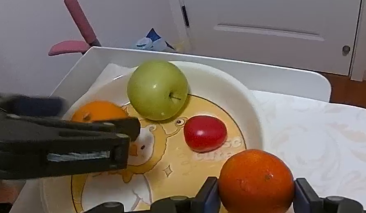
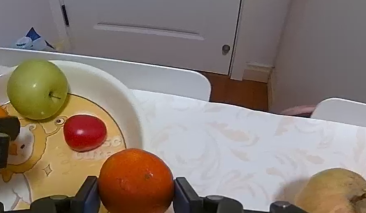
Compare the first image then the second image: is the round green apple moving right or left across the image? Left
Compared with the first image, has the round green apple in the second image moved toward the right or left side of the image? Left
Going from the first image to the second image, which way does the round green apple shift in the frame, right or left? Left
